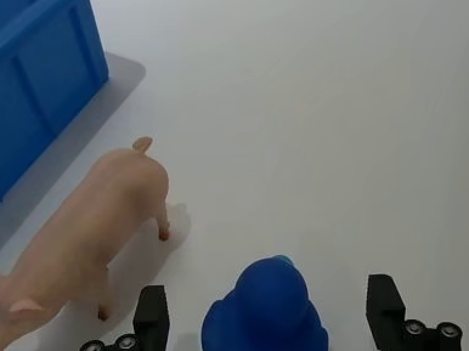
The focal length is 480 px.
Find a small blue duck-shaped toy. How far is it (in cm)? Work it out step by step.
Position in the image: (266, 326)
Opposite edges: (201, 349), (317, 314)
Span in the image = sqrt((317 - 201)^2 + (349 - 314)^2) = 121 px
Actual span: about 4.4 cm
Depth = focal length * actual span / span in the image = 480 * 4.4 / 121 = 17.5 cm
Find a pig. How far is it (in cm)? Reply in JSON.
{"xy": [86, 239], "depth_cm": 17.3}
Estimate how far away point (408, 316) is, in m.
0.199
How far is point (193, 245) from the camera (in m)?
0.223
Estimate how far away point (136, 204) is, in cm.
19.1
